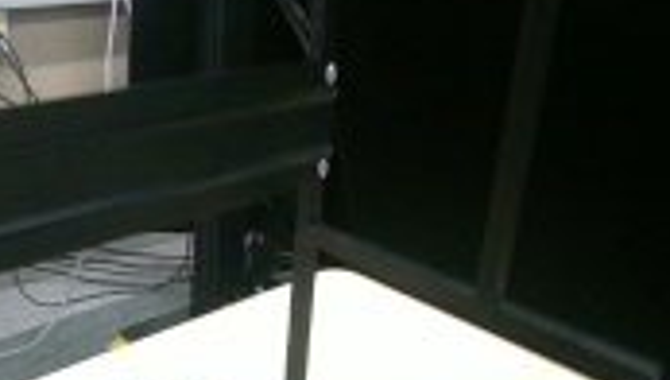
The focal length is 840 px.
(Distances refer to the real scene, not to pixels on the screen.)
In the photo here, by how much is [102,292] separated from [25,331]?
23.5 cm

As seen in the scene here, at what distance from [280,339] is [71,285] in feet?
5.054

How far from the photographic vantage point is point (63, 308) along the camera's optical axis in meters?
1.935

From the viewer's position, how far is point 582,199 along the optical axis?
1.225 meters

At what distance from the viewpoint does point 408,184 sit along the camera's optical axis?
1.425 metres

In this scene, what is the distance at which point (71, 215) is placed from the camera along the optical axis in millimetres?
341

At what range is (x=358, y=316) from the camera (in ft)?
2.213

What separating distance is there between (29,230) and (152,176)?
61mm

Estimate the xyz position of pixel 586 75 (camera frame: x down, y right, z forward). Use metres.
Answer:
(-0.155, 0.346, 1.214)

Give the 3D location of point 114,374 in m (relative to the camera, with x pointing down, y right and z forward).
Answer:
(0.129, -0.155, 0.571)

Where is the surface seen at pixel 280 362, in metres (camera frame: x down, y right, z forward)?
(0.126, -0.040, 0.605)

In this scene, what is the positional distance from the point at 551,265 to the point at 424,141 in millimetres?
289

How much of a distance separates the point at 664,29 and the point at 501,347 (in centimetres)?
66.2

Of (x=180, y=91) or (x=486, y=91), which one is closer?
(x=180, y=91)

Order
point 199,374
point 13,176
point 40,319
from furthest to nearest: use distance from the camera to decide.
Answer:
point 40,319, point 199,374, point 13,176

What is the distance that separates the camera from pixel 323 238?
1.498ft

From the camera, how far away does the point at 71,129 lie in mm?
332

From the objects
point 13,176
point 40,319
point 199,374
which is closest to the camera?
point 13,176

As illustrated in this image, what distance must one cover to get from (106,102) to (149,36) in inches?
50.86

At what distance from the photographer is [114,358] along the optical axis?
58.9 cm

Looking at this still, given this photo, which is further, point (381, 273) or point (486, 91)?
point (486, 91)

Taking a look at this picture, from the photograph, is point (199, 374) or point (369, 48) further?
point (369, 48)

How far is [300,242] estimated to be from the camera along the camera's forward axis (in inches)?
18.30
